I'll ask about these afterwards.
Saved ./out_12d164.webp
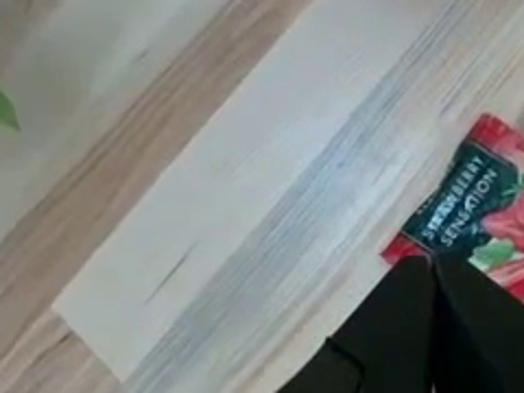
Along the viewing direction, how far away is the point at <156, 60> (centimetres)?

29.6 cm

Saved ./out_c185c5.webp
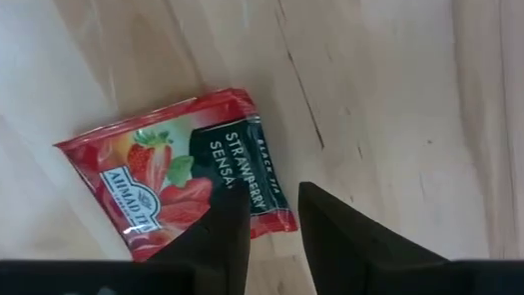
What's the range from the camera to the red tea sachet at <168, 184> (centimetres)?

12.2 cm

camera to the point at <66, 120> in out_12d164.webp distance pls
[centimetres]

30.4 cm

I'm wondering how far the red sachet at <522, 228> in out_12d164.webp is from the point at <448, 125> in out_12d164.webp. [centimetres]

4.7 cm

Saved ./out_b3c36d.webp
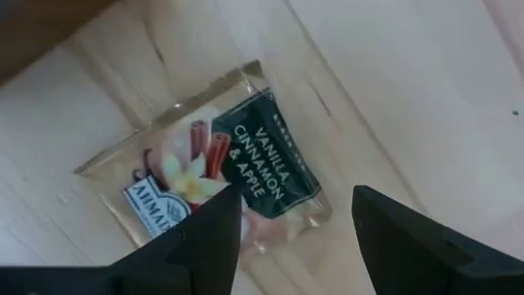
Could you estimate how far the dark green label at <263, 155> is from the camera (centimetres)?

12.3 cm

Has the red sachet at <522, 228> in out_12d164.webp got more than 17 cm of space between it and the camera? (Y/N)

Y

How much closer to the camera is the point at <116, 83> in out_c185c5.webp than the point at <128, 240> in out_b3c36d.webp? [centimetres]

2.5 cm

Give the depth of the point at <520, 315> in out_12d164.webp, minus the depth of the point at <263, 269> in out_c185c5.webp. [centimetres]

-7.0 cm

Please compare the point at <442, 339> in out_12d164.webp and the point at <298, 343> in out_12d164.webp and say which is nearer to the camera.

The point at <442, 339> in out_12d164.webp

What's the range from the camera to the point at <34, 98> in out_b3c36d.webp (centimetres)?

12.2 cm

